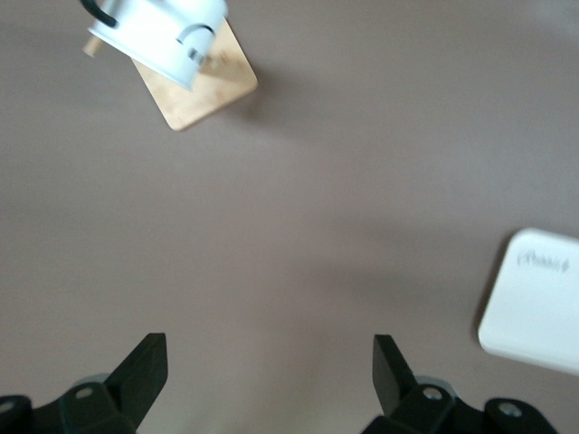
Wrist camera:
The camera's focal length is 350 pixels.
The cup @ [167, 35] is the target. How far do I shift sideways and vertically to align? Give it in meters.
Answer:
left by 0.09 m, up by 0.21 m
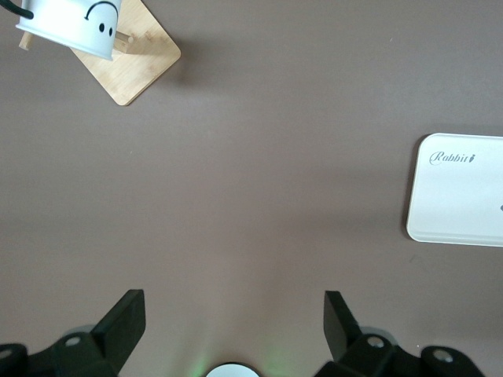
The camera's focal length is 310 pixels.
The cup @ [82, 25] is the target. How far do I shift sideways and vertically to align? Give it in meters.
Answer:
left by 0.17 m, up by 0.22 m
